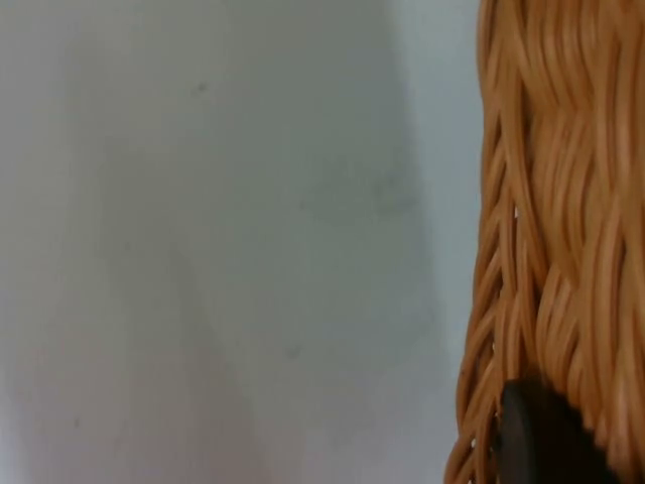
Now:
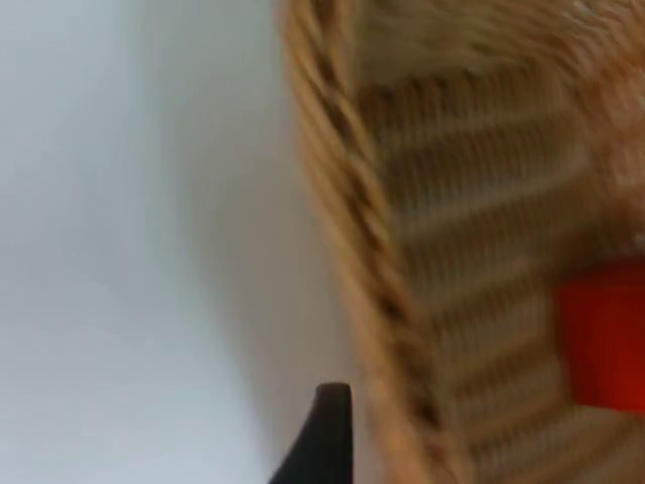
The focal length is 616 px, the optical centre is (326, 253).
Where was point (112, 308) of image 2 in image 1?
out of view
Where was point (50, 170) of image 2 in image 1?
out of view
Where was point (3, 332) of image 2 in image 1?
out of view
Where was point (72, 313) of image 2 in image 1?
out of view
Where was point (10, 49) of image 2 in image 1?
out of view
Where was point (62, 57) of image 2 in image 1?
out of view
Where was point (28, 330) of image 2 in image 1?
out of view
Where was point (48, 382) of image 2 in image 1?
out of view
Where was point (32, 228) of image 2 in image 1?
out of view
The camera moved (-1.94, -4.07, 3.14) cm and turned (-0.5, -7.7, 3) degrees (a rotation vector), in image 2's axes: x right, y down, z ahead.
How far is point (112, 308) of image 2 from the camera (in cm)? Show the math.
In image 1: out of view, so can't triangulate
Depth by eye: about 17.9 cm
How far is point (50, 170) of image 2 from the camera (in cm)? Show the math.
In image 1: out of view, so can't triangulate
Depth by eye: about 17.1 cm
